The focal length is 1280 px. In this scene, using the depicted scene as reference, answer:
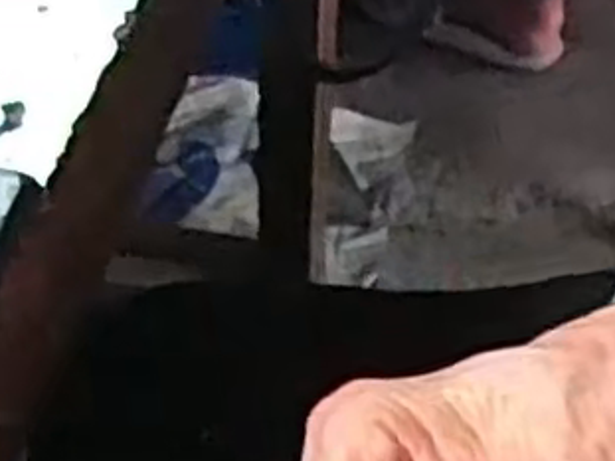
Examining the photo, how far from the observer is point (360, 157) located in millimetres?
1193

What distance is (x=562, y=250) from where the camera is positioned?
1187 mm

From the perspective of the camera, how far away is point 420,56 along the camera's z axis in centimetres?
136.7

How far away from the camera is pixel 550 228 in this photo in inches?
47.80

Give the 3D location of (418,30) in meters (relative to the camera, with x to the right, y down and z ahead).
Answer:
(0.116, -0.211, 1.368)

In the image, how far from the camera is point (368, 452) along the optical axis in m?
0.24

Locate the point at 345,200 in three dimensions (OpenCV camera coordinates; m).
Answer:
(0.034, -0.028, 1.202)

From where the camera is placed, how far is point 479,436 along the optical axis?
24.5 cm

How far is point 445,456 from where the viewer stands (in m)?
0.24

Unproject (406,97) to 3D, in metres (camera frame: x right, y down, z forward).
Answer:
(0.104, -0.141, 1.374)

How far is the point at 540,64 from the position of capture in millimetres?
1416

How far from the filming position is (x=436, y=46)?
1383 mm
